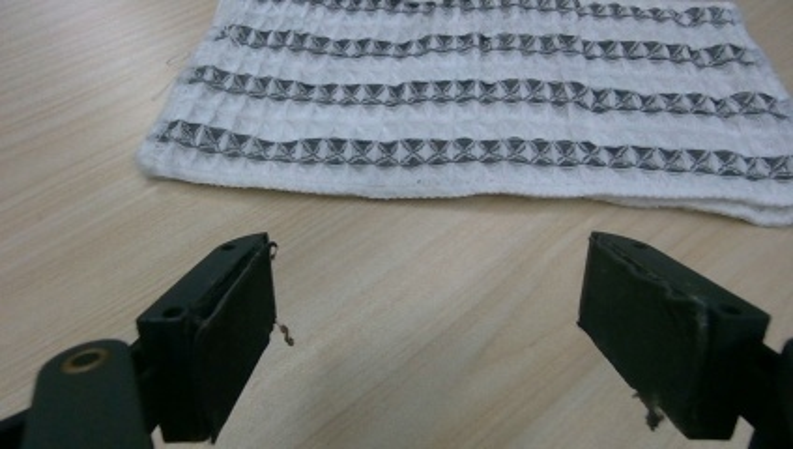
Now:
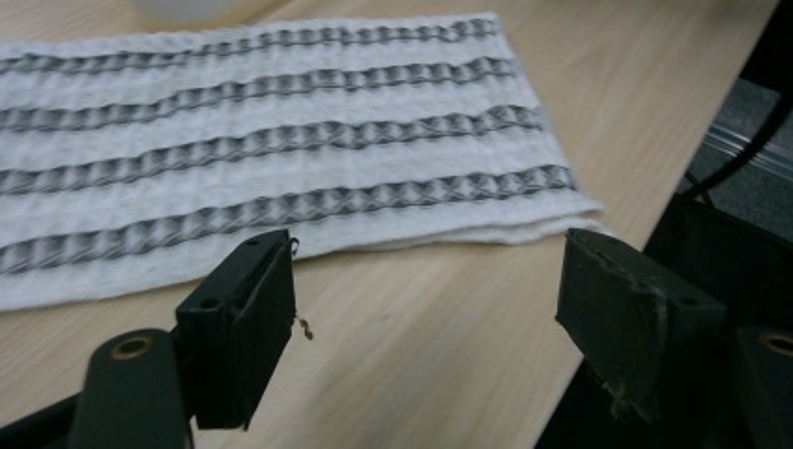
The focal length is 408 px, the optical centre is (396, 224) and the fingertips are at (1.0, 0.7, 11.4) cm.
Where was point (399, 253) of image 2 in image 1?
[640, 211]
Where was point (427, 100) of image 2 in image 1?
[667, 77]
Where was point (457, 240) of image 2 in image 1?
[704, 209]
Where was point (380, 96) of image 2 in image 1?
[618, 67]
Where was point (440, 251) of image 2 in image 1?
[682, 217]
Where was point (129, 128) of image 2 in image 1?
[385, 61]
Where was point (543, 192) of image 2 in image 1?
out of view
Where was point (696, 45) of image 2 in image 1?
out of view
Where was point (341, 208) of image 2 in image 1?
[589, 160]
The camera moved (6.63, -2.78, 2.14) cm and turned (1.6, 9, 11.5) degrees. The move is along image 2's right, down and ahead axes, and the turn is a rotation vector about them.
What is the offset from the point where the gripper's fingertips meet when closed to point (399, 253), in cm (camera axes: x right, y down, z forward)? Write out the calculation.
Same point in image 1: (640, 211)
Lens distortion: small
Corrected for the turn = (640, 211) rotated by (-1.6, -9, -11.5) degrees = (554, 184)
Parallax in x = 554 - 399 = 155 px
Pixels from centre = 554 - 396 = 158 px
Depth = (focal length * move right - pixels from centre * move ahead) / parallax = (408 * 6.63 - 158 * 2.14) / 155 = (2705.04 - 338.12) / 155 = 2366.92 / 155 = 15.3 cm
Right of the camera = (x - centre x) * depth / focal length = (399 - 396) * 15.3 / 408 = 0.1 cm
Down from the camera = (y - centre y) * depth / focal length = (253 - 224) * 15.3 / 408 = 1.1 cm
From the fingertips = (right, down, depth) - fingertips = (0.1, 1.1, 15.3) - (1.0, 0.7, 11.4) = (-0.9, 0.4, 3.9) cm
If I closed now, would that point be between the fingertips? no
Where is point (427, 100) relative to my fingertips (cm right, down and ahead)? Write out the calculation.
Same point in image 1: (667, 77)
Lens distortion: small
Corrected for the turn = (667, 77) rotated by (-1.6, -9, -11.5) degrees = (551, 60)
Parallax in x = 551 - 427 = 124 px
Pixels from centre = 551 - 396 = 155 px
Depth = (focal length * move right - pixels from centre * move ahead) / parallax = (408 * 6.63 - 155 * 2.14) / 124 = (2705.04 - 331.7) / 124 = 2373.34 / 124 = 19.1 cm
Right of the camera = (x - centre x) * depth / focal length = (427 - 396) * 19.1 / 408 = 1.5 cm
Down from the camera = (y - centre y) * depth / focal length = (100 - 224) * 19.1 / 408 = -5.8 cm
From the fingertips = (right, down, depth) - fingertips = (1.5, -5.8, 19.1) - (1.0, 0.7, 11.4) = (0.5, -6.5, 7.7) cm
If I closed now, would that point be between the fingertips? no
